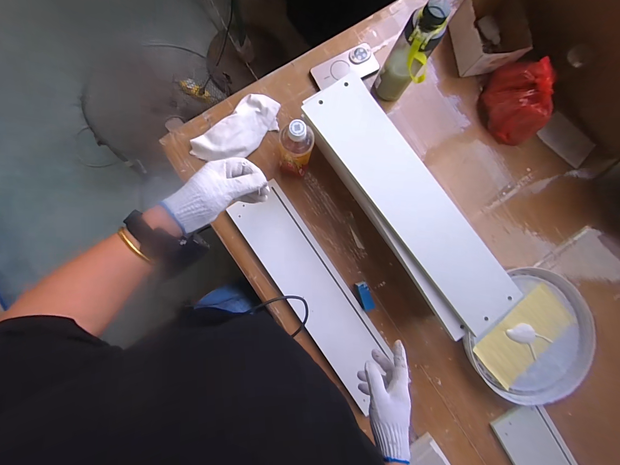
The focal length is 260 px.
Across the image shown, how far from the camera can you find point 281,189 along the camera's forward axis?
2.012 ft

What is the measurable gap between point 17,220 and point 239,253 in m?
1.667

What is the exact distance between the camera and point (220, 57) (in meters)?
1.426

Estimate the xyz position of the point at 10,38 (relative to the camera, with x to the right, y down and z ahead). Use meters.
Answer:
(-1.710, -1.110, 1.500)

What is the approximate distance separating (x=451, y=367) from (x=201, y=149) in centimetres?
78.7

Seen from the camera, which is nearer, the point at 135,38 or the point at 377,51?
the point at 377,51

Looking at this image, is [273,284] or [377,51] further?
[377,51]

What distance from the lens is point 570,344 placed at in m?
0.657

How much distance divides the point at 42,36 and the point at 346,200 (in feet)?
7.305

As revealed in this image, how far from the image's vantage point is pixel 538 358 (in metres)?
0.641

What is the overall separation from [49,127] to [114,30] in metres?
0.781

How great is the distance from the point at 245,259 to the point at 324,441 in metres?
0.379

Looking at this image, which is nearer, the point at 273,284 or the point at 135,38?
the point at 273,284

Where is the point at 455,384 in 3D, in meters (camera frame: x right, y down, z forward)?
(0.352, 0.369, 0.637)

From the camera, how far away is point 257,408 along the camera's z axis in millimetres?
461

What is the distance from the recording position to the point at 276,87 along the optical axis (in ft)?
2.114

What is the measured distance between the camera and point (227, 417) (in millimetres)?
446

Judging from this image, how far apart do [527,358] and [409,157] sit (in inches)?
22.54

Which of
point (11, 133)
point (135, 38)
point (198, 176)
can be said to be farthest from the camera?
point (135, 38)

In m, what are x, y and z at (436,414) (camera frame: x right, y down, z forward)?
(0.303, 0.435, 0.629)

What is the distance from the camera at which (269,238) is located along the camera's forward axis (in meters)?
0.614

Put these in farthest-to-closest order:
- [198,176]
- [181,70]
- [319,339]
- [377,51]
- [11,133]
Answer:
[11,133] → [181,70] → [377,51] → [319,339] → [198,176]

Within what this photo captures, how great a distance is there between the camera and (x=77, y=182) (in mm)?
1541
